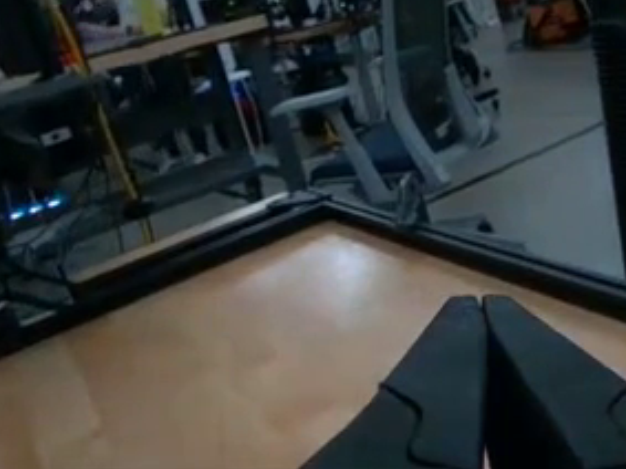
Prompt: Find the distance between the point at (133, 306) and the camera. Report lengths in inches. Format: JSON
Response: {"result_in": 29.4}

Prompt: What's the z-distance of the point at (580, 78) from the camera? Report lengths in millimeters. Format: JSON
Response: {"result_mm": 4918}

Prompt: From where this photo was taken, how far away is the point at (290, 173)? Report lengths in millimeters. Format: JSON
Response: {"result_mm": 2910}

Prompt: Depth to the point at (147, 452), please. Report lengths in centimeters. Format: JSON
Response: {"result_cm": 48.4}

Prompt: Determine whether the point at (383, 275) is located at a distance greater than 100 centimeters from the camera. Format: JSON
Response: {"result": false}

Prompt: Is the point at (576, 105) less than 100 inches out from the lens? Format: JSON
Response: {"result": false}

